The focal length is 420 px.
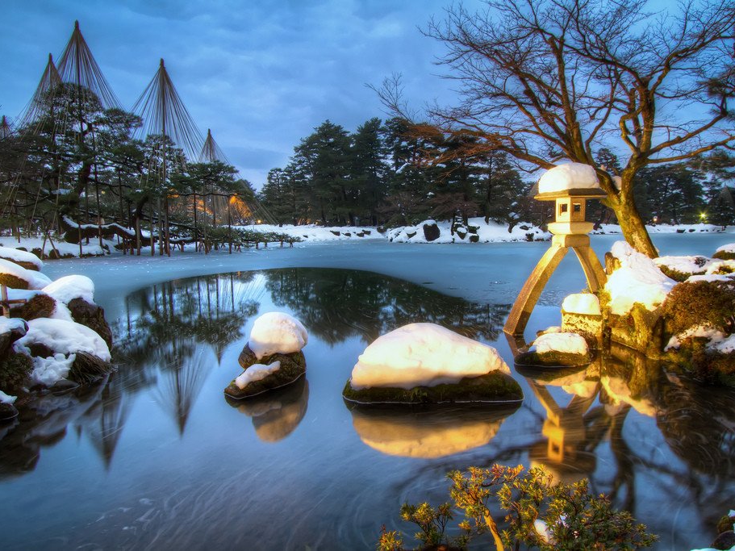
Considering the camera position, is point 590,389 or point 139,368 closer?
point 590,389

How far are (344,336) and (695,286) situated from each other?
5.56 meters

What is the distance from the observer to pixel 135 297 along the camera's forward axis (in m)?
11.6

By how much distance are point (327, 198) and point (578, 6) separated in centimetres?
3289

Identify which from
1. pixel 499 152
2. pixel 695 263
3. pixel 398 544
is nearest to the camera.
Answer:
pixel 398 544

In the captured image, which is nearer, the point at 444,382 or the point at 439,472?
the point at 439,472

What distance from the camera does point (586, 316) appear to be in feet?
21.6

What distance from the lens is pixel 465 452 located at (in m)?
3.82

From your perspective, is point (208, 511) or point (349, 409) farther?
point (349, 409)

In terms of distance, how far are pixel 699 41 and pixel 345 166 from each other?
32.2 metres

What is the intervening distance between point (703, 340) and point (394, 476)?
4.79 m

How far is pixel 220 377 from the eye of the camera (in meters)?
6.03

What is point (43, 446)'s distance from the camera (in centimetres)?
432

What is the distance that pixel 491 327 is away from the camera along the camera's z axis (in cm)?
804

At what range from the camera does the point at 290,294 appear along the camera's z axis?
12314 millimetres

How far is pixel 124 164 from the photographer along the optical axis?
20.2 m

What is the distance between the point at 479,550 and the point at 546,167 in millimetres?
7865

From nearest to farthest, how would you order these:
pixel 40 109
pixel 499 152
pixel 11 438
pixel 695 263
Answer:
pixel 11 438
pixel 695 263
pixel 499 152
pixel 40 109

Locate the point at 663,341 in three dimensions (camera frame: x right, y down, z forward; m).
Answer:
(4.39, 0.98, 6.05)

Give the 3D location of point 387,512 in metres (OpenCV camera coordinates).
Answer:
(0.15, 1.74, 3.08)

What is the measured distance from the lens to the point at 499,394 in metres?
4.82

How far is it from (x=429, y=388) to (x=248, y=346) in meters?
2.56

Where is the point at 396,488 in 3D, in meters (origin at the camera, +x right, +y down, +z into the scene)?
(0.24, 1.70, 3.36)
